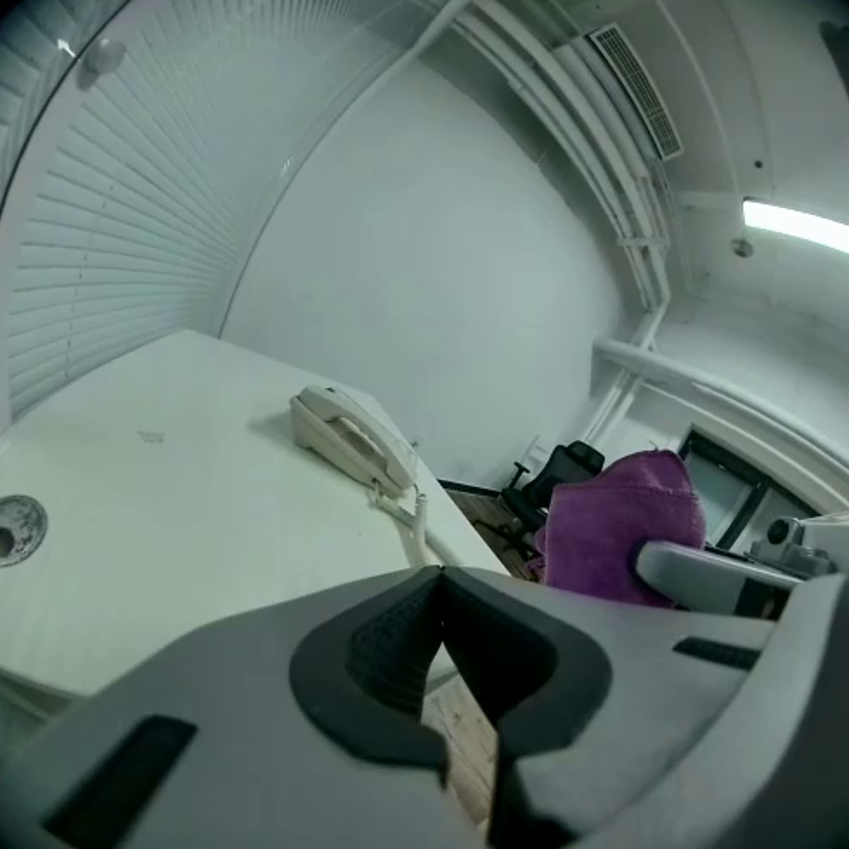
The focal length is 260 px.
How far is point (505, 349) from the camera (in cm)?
187.5
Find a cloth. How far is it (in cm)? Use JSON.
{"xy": [602, 522], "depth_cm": 13.6}
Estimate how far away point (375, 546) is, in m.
0.274
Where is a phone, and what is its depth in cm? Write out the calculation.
Pixel: (331, 427)
Endpoints: (290, 400), (413, 475)
Size in pixels = sqrt((413 - 290)^2 + (475 - 400)^2) = 144 px
True size: about 20.7 cm
Depth = focal length * true size / size in pixels = 260 * 20.7 / 144 = 37.4 cm
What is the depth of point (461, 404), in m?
1.954
